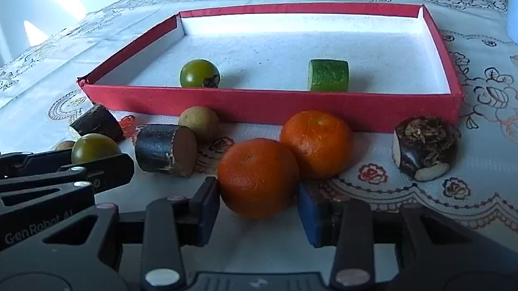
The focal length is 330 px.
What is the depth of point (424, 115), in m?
0.19
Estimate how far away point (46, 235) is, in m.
0.06
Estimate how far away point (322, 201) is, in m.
0.10
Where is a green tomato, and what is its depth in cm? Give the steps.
Location: (198, 72)
Endpoints: (180, 73), (219, 73)
Span in pixels = 219 - 180 = 39 px
Real span ~ 3.4 cm
Distance from the camera = focal length * real span / span in pixels = 330 * 3.4 / 39 = 28.8 cm
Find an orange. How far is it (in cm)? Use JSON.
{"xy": [258, 170], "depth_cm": 13.5}
